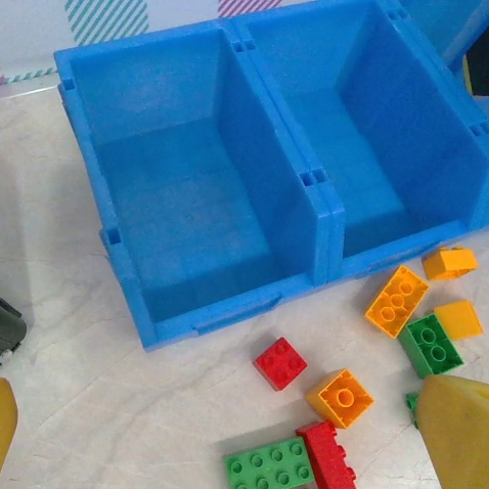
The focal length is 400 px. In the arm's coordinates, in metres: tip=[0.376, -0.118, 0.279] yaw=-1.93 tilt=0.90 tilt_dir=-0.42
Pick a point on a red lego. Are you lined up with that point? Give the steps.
Red lego: pixel (280, 363)
Spot straight below the gripper: (188, 425)
Error right in the picture ≈ 0.075 m
Error up in the picture ≈ 0.045 m
Picture right, in the arm's axes = (cos(yaw), sin(yaw)) = (cos(-1.93), sin(-1.93)) = (-0.352, -0.936)
Picture up, in the arm's axes = (-sin(yaw), cos(yaw)) = (0.936, -0.352)
Move = error right × picture right + error up × picture up = 0.075 × (-0.352, -0.936) + 0.045 × (0.936, -0.352) = (0.016, -0.086) m
New position = tip + move = (0.376, -0.118) + (0.016, -0.086) = (0.392, -0.204) m
Distance to move = √(0.016² + (-0.086)²) = 0.087 m
Lined up (within 0.02 m)? 0.087 ≥ 0.02, so no
